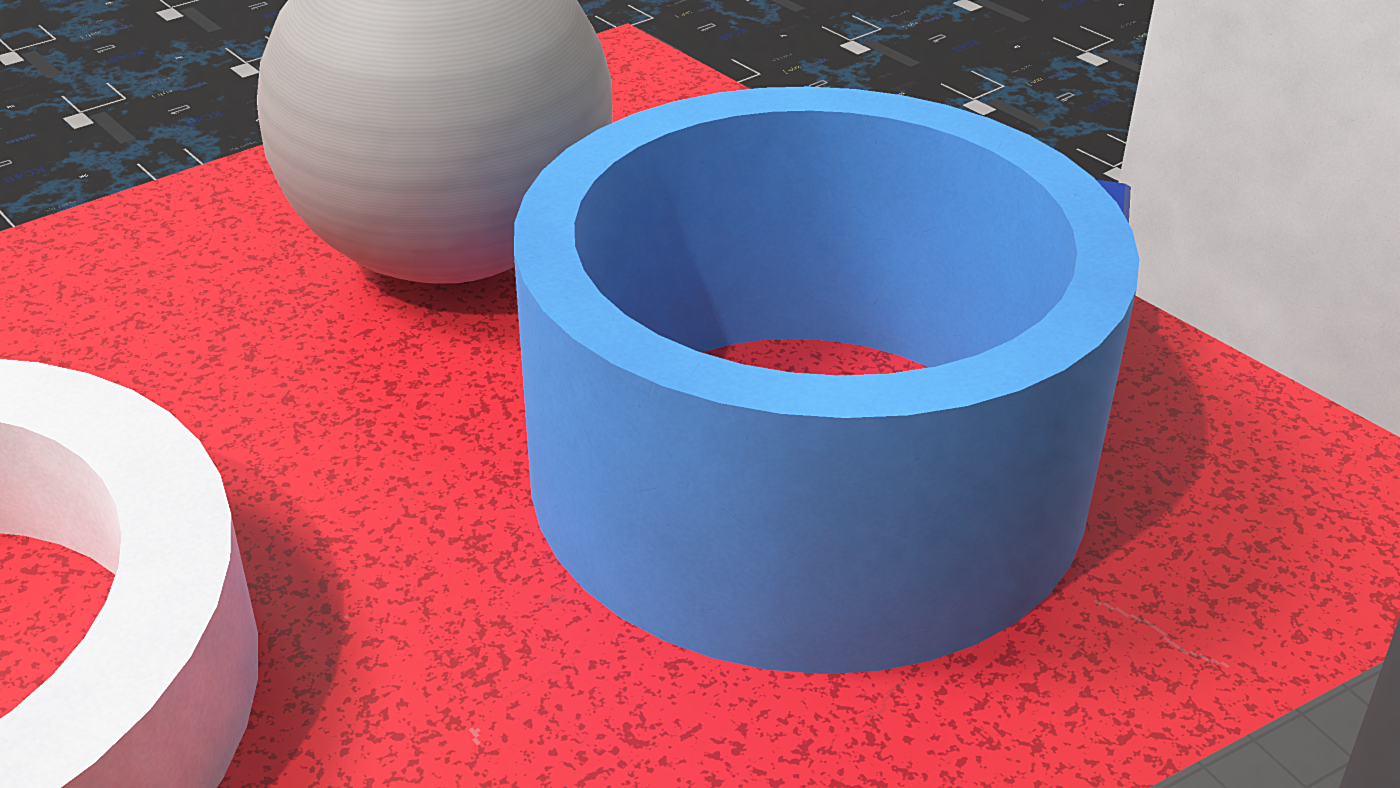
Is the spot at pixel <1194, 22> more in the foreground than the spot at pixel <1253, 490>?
No.
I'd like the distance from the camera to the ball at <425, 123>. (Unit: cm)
About 26.8 centimetres.
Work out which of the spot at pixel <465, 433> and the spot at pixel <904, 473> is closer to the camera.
The spot at pixel <904, 473>.
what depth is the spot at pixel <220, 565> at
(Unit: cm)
About 21.4 centimetres.
